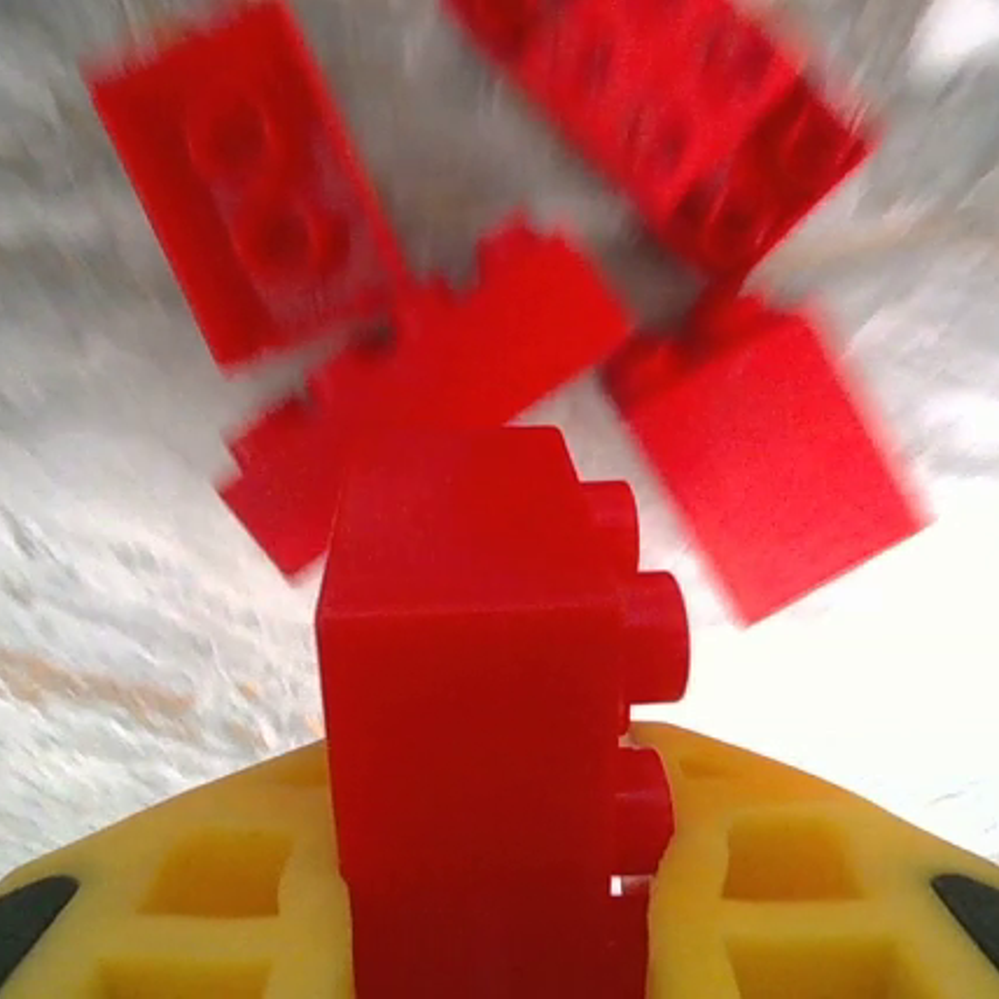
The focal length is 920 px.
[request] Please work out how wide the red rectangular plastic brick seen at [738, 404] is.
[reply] 2.9 cm
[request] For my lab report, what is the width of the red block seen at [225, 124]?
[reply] 3.2 cm
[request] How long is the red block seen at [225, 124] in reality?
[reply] 4.6 cm
